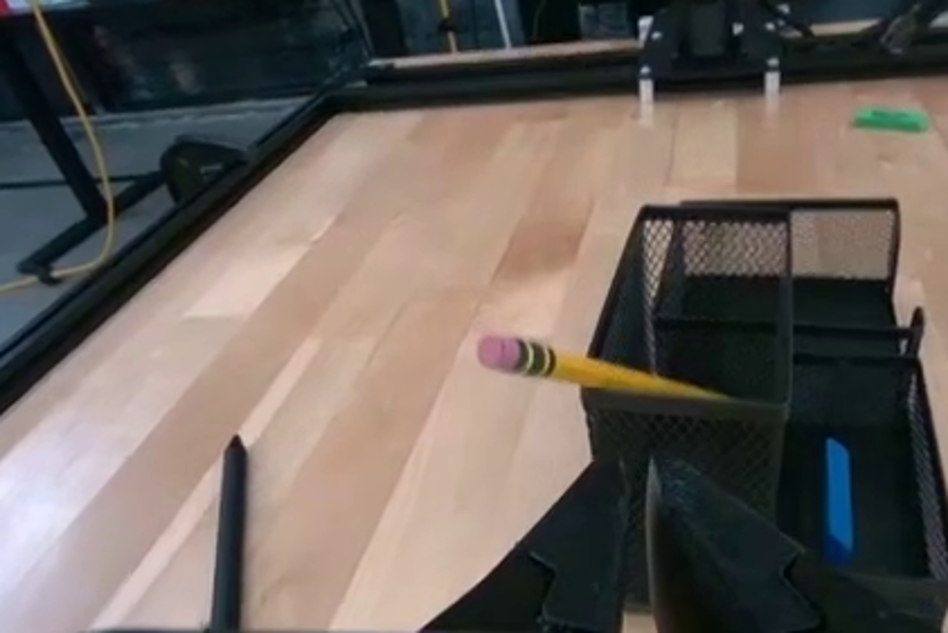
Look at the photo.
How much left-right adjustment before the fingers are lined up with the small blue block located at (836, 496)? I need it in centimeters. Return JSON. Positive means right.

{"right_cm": 8.1}

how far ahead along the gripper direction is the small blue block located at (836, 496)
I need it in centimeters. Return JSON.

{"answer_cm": 12.3}

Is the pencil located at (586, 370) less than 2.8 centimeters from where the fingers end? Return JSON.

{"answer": false}

